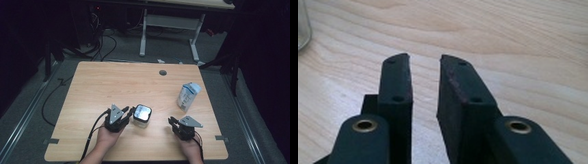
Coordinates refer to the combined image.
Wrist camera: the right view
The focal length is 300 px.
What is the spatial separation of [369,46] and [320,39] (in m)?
0.034

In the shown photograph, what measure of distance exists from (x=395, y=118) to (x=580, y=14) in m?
0.196

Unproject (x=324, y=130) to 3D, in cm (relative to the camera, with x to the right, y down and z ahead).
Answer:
(-5.8, 2.4, 14.1)

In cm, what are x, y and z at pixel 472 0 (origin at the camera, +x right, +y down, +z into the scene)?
(2.1, -6.1, 22.7)

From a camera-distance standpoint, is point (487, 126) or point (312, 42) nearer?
point (487, 126)

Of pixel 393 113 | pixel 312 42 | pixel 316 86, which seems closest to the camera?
pixel 393 113

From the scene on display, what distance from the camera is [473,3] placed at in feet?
0.736

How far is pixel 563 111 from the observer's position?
167 mm

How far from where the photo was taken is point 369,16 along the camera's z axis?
203 mm

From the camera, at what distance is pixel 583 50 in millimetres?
201

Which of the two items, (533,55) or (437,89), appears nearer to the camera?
(437,89)

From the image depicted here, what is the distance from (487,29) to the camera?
206 mm

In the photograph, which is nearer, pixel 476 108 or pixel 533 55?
pixel 476 108

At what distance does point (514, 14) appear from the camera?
220 mm

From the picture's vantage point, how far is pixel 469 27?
205mm

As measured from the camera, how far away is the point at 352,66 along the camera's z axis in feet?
0.562

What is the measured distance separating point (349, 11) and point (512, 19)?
11.5 centimetres

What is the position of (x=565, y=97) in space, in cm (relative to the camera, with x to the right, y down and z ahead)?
(6.6, 0.8, 17.3)

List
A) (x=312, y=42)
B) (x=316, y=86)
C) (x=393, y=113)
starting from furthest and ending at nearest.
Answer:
(x=312, y=42), (x=316, y=86), (x=393, y=113)

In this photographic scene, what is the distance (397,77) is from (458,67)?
0.020 meters

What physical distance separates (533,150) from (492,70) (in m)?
0.119

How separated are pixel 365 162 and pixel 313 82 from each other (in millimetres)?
117

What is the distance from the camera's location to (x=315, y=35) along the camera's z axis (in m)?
0.185
